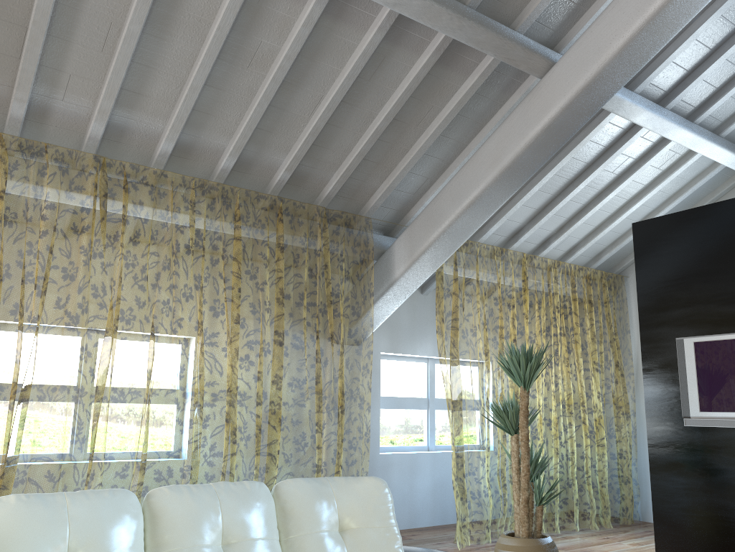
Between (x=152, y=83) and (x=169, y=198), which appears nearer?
(x=152, y=83)

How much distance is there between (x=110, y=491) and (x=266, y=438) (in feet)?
24.4

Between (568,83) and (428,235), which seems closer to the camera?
(568,83)

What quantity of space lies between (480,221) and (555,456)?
13.3m

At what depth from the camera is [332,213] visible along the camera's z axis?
1069 cm

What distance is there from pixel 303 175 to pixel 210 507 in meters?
2.99

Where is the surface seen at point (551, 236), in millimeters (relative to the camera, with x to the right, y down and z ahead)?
(1809, -391, 6255)

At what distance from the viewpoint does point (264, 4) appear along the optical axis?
11.6ft

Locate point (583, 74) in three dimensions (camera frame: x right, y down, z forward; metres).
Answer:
(1.30, -1.21, 3.84)

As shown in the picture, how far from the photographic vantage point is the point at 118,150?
4.11 m

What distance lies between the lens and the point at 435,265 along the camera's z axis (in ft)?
16.7

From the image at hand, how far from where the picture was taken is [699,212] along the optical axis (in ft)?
15.7

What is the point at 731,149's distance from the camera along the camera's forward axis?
17.7 feet

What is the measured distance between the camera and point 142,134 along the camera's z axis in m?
4.05

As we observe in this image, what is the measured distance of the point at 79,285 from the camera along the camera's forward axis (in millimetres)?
9137

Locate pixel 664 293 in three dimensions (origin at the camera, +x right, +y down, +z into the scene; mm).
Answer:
(2296, 136, 4923)

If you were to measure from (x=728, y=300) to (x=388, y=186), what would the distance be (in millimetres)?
2588

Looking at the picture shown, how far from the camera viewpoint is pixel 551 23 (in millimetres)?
4128

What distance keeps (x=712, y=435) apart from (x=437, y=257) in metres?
2.33

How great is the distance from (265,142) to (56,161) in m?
6.24

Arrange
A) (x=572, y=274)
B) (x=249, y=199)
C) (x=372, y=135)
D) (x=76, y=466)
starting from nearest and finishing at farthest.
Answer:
(x=372, y=135)
(x=76, y=466)
(x=249, y=199)
(x=572, y=274)

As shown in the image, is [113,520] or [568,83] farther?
[568,83]

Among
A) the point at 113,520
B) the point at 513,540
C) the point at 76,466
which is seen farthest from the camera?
the point at 76,466
